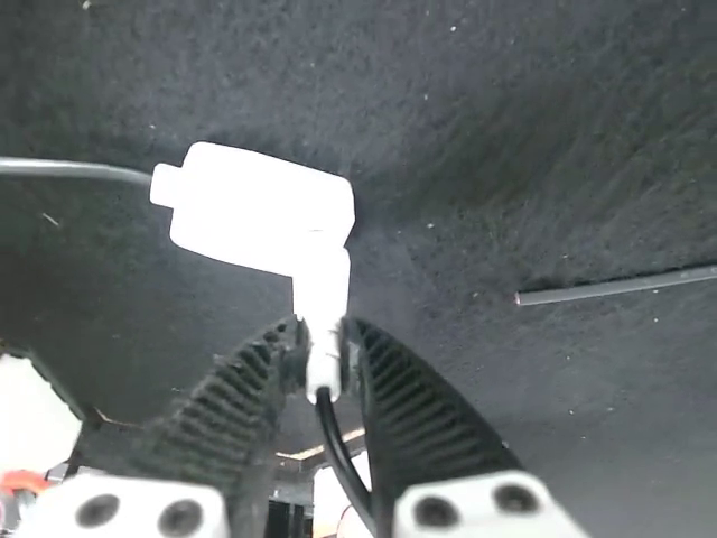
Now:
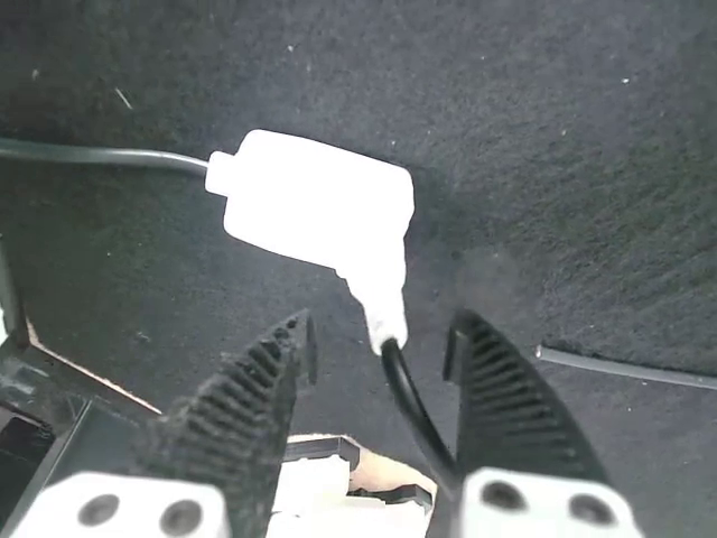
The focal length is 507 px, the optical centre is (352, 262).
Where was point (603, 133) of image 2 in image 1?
[462, 83]
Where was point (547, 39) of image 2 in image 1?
[356, 24]
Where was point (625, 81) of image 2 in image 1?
[454, 27]
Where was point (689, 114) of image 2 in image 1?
[540, 29]
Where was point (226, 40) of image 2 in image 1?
[98, 141]
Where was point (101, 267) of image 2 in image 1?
[115, 346]
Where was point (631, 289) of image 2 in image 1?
[582, 211]
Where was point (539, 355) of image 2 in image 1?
[519, 302]
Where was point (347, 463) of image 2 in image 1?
hidden
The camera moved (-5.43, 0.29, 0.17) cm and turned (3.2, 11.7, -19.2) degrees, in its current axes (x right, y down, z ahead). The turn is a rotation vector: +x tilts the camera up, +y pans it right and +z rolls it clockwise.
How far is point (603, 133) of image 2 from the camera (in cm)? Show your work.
In image 1: (462, 83)
Lens distortion: small
Corrected for the turn = (462, 83) rotated by (-3.2, -11.7, 19.2) degrees = (403, 146)
Shift in x = 403 - 603 = -200 px
Pixels from centre = 403 - 352 = 51 px
Depth = (focal length * move right - pixels from centre * move ahead) / shift = (507 * (-5.43) - 51 * 0.17) / (-200) = (-2753.01 - 8.67) / (-200) = -2761.68 / (-200) = 13.8 cm
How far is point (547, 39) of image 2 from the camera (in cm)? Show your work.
In image 1: (356, 24)
Lens distortion: small
Corrected for the turn = (356, 24) rotated by (-3.2, -11.7, 19.2) degrees = (327, 54)
Shift in x = 327 - 547 = -220 px
Pixels from centre = 327 - 352 = -25 px
Depth = (focal length * move right - pixels from centre * move ahead) / shift = (507 * (-5.43) - (-25) * 0.17) / (-220) = (-2753.01 - (-4.25)) / (-220) = -2748.76 / (-220) = 12.5 cm
